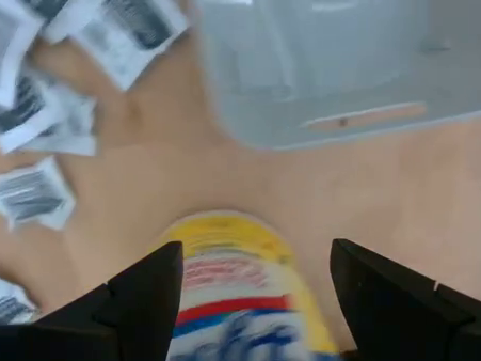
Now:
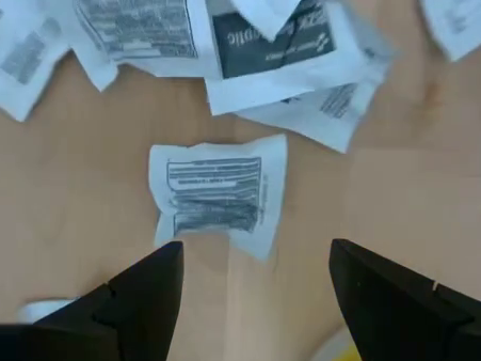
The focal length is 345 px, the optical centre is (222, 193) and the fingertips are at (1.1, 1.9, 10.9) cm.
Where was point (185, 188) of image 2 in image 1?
[9, 197]
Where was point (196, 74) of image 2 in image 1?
out of view
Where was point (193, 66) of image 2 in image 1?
out of view
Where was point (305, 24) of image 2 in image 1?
[27, 96]
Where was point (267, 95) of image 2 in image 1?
[24, 137]
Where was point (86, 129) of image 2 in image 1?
out of view
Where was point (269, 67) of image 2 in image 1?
[20, 122]
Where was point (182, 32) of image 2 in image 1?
out of view
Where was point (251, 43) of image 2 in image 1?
[5, 112]
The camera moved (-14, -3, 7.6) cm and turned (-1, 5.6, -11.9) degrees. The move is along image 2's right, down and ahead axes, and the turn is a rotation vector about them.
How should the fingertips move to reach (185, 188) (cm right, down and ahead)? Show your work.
Match in image 1: (9, 197)
Lens distortion: small
With the camera's turn undone = (9, 197) rotated by (1, -5.6, 11.9) degrees = (-36, 140)
Shift in x = -36 - 185 = -221 px
Pixels from centre = -36 - 222 = -258 px
Depth = (focal length × move right - pixels from centre × move ahead) / shift = (345 × (-14) - (-258) × 7.6) / (-221) = (-4830 - (-1960.8)) / (-221) = -2869.2 / (-221) = 13.0 cm
Right of the camera = (x - centre x) × depth / focal length = (185 - 222) × 13.0 / 345 = -1.4 cm
Down from the camera = (y - centre y) × depth / focal length = (188 - 193) × 13.0 / 345 = -0.2 cm
Offset = (right, down, depth) - fingertips = (-1.4, -0.2, 13.0) - (1.1, 1.9, 10.9) = (-2.5, -2.1, 2.1) cm
Between the fingers? no
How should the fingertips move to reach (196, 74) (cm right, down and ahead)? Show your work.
Match in image 1: out of view, so can't triangulate
Depth ≈ 11.1 cm
Right of the camera = (x - centre x) × depth / focal length = (196 - 222) × 11.1 / 345 = -0.8 cm
Down from the camera = (y - centre y) × depth / focal length = (74 - 193) × 11.1 / 345 = -3.8 cm
Offset = (right, down, depth) - fingertips = (-0.8, -3.8, 11.1) - (1.1, 1.9, 10.9) = (-1.9, -5.7, 0.2) cm
Between the fingers? no
